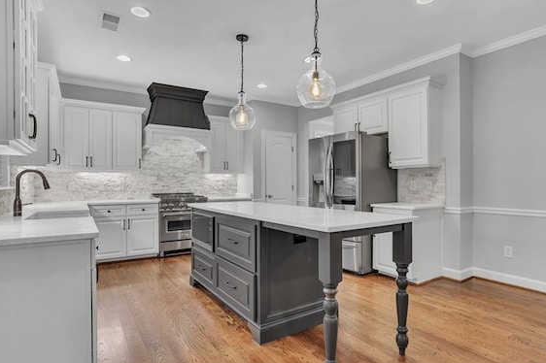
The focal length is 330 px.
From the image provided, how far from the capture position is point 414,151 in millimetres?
4040

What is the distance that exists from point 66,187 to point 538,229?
624 cm

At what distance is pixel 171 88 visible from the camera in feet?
17.4

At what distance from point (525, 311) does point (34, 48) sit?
4.60 metres

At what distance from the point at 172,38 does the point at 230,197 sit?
3071 millimetres

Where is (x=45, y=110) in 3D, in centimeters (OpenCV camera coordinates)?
(-232, -72, 336)

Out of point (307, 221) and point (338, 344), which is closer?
point (307, 221)

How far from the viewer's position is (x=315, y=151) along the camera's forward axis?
16.2ft

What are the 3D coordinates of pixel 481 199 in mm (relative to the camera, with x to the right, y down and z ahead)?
(2516, 220, 3922)

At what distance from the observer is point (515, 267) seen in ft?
11.9

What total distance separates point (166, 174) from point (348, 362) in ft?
15.2

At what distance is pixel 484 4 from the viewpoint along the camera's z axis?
9.88 ft

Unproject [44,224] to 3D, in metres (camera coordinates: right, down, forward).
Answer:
(-1.43, 0.27, 2.04)

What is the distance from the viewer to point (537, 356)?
214cm

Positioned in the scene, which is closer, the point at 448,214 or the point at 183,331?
the point at 183,331

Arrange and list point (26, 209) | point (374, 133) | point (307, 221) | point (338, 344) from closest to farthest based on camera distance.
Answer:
point (307, 221) < point (338, 344) < point (26, 209) < point (374, 133)

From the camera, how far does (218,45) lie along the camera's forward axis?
3.89 meters

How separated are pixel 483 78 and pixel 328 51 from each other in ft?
6.15

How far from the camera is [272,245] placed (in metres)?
2.44

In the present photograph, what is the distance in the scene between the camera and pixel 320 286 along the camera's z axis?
2.71m

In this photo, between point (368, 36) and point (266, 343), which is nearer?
point (266, 343)

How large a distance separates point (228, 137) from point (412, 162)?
132 inches

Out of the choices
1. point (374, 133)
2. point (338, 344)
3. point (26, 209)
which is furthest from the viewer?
point (374, 133)
